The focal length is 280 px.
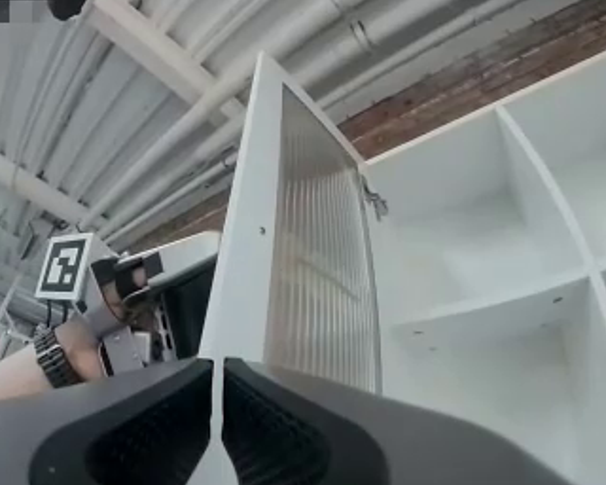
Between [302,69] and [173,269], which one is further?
[302,69]

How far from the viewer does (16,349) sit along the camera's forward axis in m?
1.19

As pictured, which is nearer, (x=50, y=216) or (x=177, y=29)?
(x=177, y=29)

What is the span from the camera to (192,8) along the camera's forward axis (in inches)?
39.77

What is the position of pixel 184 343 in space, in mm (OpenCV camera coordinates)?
(-106, 97, 243)

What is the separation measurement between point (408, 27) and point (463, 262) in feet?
2.54

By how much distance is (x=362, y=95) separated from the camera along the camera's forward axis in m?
1.11

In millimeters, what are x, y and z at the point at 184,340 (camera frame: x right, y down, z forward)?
(-106, 93, 244)

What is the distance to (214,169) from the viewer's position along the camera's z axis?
1.37m

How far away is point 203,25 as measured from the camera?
3.563ft

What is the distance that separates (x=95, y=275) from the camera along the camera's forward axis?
0.19 meters

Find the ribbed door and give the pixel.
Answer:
(315,254)

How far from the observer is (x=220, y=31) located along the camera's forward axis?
1116 millimetres

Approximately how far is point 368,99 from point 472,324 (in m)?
1.00

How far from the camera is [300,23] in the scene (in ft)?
2.71

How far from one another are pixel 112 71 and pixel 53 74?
34.0 centimetres

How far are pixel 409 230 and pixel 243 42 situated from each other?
3.852ft

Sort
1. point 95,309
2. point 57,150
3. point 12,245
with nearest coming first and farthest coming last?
point 95,309, point 57,150, point 12,245
